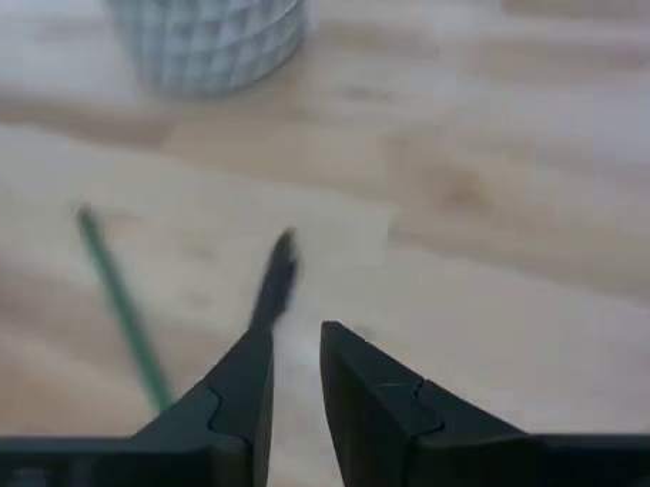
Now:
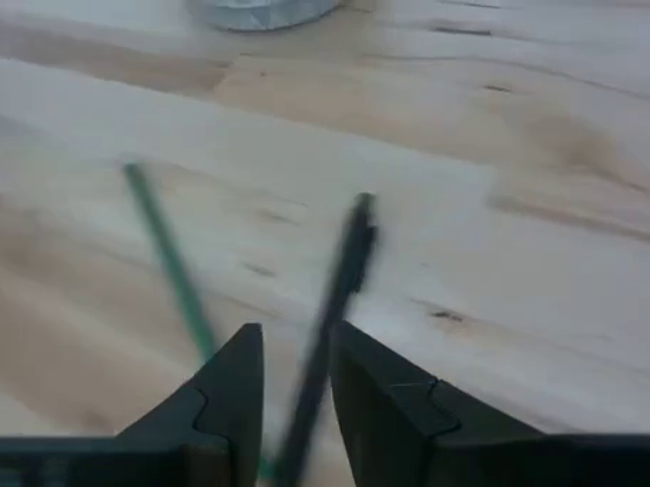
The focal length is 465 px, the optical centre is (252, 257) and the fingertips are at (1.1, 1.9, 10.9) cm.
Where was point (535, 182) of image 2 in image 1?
[427, 219]
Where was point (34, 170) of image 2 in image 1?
out of view
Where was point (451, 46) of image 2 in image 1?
[359, 108]
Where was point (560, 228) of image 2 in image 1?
[448, 257]
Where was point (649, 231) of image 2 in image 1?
[519, 258]
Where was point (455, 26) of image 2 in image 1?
[361, 92]
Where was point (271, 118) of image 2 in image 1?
[207, 169]
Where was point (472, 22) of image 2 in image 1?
[375, 88]
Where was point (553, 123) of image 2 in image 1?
[442, 170]
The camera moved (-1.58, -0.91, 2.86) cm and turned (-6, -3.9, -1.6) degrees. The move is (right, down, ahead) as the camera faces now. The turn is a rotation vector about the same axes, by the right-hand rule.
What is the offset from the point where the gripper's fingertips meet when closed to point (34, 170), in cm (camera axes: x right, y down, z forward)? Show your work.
Match in image 1: out of view, so can't triangulate
Depth: about 26.1 cm
Right of the camera = (x - centre x) * depth / focal length = (34 - 252) * 26.1 / 465 = -12.2 cm
Down from the camera = (y - centre y) * depth / focal length = (170 - 257) * 26.1 / 465 = -4.9 cm
From the fingertips = (right, down, depth) - fingertips = (-12.2, -4.9, 26.1) - (1.1, 1.9, 10.9) = (-13.3, -6.8, 15.2) cm
Between the fingers? no
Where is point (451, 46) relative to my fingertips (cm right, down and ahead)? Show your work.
Match in image 1: (359, 108)
Lens distortion: small
Corrected for the turn = (359, 108) rotated by (6, 3.9, 1.6) degrees = (403, 52)
Disparity in x = 403 - 451 = -48 px
Pixels from centre = 403 - 252 = 151 px
Depth = (focal length * move right - pixels from centre * move ahead) / disparity = (465 * (-1.58) - 151 * 2.86) / (-48) = (-734.7 - 431.86) / (-48) = -1166.56 / (-48) = 24.3 cm
Right of the camera = (x - centre x) * depth / focal length = (451 - 252) * 24.3 / 465 = 10.4 cm
Down from the camera = (y - centre y) * depth / focal length = (46 - 257) * 24.3 / 465 = -11.0 cm
From the fingertips = (right, down, depth) - fingertips = (10.4, -11.0, 24.3) - (1.1, 1.9, 10.9) = (9.3, -12.9, 13.4) cm
Between the fingers? no
